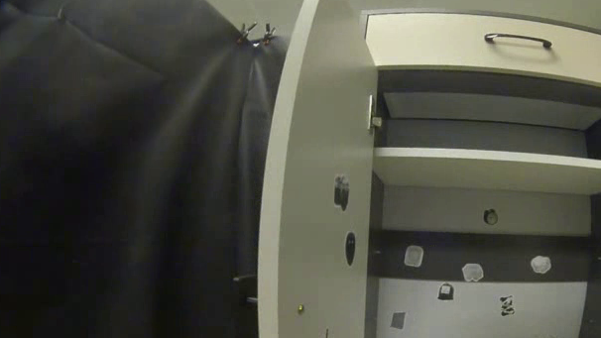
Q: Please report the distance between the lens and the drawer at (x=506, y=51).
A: 16.0 inches.
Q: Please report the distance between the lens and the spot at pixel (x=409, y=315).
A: 23.4 inches.
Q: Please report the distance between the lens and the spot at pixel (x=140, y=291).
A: 21.1 inches.
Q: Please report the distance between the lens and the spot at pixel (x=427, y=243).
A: 24.2 inches.
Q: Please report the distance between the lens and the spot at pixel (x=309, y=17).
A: 10.0 inches.
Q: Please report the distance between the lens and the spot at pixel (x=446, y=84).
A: 19.2 inches.
